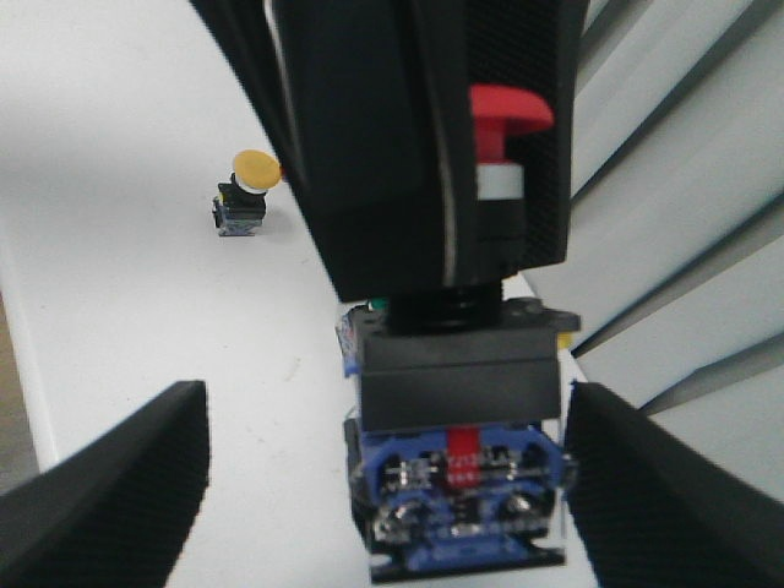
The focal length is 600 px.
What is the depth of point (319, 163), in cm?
10.5
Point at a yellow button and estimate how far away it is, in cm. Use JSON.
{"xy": [257, 168], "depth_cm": 46.6}
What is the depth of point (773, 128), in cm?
44.2
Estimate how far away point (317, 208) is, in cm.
10.8
